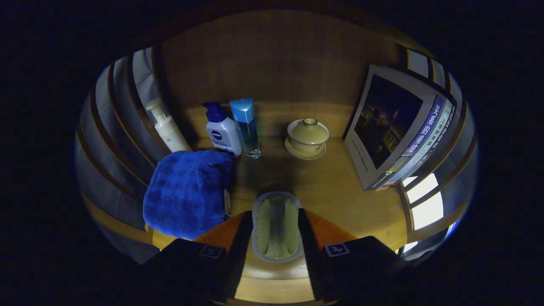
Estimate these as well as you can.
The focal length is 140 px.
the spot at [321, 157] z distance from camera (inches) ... 12.0
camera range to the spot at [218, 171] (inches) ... 8.0
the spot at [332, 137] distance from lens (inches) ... 13.8
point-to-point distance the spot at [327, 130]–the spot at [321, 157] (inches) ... 2.8
